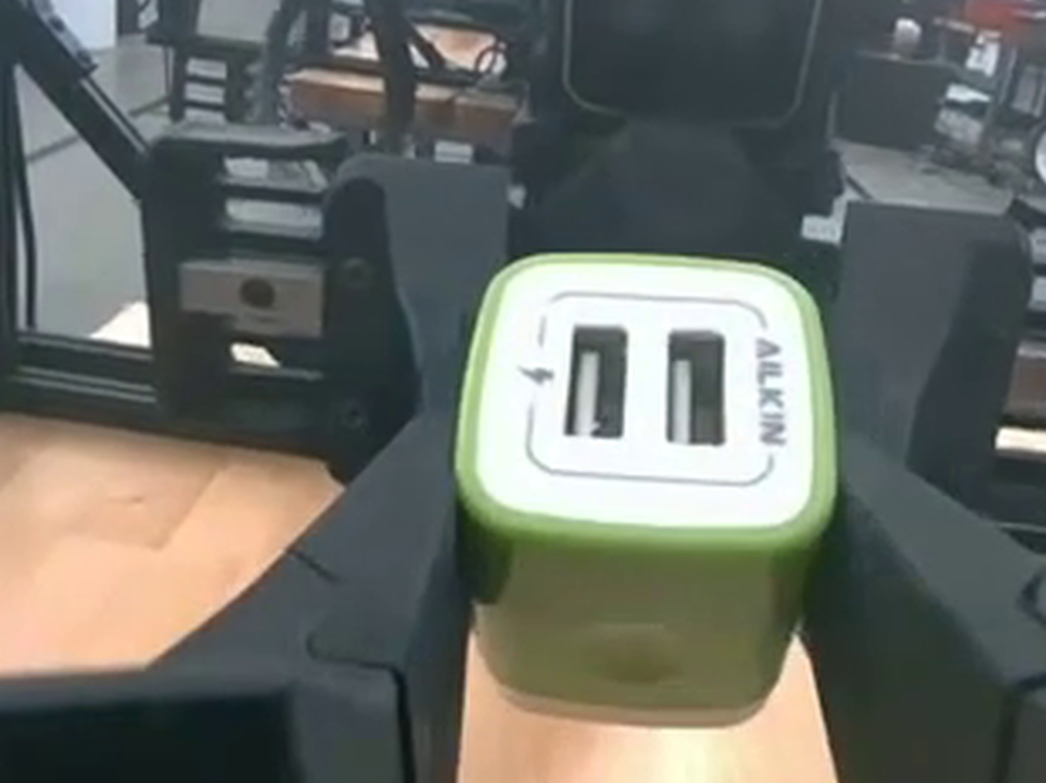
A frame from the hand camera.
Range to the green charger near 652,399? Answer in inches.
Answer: about 4 inches
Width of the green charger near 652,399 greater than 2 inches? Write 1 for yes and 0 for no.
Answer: 0
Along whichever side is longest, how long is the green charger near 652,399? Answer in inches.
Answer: about 2 inches
